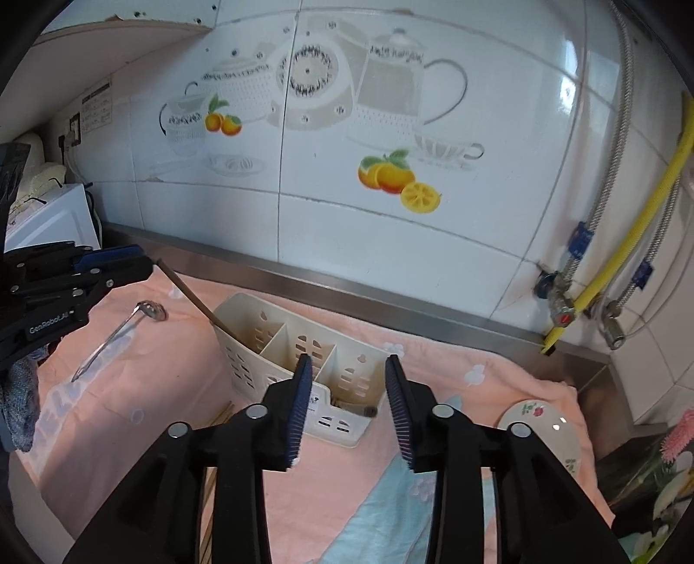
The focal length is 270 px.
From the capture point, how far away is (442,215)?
28.9 cm

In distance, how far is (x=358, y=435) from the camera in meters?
0.278

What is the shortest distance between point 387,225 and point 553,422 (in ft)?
1.391

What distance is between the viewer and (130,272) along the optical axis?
0.134 m

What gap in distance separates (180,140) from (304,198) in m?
0.225

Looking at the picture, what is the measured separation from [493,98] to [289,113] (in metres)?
0.228

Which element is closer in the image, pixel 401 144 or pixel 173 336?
pixel 401 144

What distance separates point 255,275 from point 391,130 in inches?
10.82

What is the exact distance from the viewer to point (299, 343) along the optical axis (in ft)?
0.970

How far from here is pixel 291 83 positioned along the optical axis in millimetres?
228

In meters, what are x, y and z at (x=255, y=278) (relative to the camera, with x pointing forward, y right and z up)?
(0.388, -0.137, 0.025)

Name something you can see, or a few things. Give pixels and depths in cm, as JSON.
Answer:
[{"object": "metal slotted ladle", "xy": [146, 309], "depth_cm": 37.4}, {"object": "small white flowered dish", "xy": [542, 427], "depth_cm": 31.2}, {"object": "holder", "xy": [278, 334], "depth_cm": 28.0}]

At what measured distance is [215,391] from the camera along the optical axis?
329 mm

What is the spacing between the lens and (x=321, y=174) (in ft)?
0.966

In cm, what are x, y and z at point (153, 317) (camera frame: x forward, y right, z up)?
(38.5, -34.4, -4.0)

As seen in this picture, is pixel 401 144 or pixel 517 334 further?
pixel 517 334

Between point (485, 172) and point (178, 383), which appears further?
point (178, 383)

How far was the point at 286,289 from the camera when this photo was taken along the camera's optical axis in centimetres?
38.4
